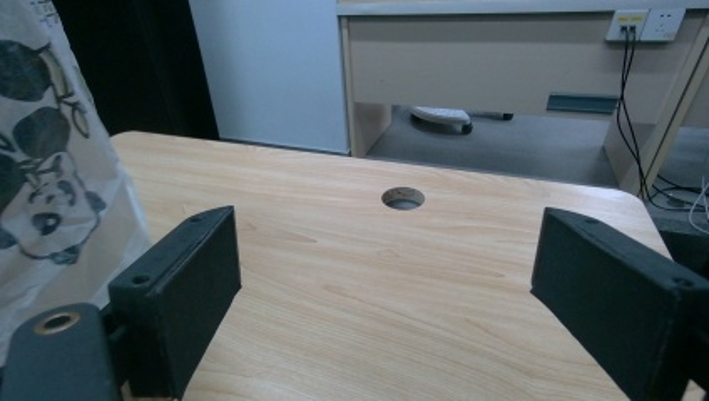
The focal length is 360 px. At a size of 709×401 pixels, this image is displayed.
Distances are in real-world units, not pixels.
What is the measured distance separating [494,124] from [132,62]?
1.785 meters

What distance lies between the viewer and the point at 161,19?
140.3 cm

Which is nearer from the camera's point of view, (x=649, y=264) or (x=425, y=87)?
(x=649, y=264)

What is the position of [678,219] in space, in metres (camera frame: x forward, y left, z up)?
(1.292, -1.162, -0.071)

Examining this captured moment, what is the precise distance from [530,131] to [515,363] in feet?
6.433

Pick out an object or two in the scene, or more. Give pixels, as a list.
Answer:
- bag (51, 167)

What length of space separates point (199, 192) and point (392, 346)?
1.048ft

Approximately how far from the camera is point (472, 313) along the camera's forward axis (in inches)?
11.01

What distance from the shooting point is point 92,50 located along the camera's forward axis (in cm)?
140.0

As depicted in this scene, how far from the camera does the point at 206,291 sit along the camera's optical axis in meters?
0.078

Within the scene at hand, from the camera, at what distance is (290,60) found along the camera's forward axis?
1.580 m

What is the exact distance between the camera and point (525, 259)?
1.066ft

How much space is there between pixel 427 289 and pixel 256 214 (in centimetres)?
21.0

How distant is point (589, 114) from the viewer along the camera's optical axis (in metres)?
1.272

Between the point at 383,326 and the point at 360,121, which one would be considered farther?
the point at 360,121

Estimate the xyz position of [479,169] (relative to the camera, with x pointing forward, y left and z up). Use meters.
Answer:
(1.644, -0.567, 0.138)

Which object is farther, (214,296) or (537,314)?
(537,314)

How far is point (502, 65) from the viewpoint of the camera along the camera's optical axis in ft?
4.249
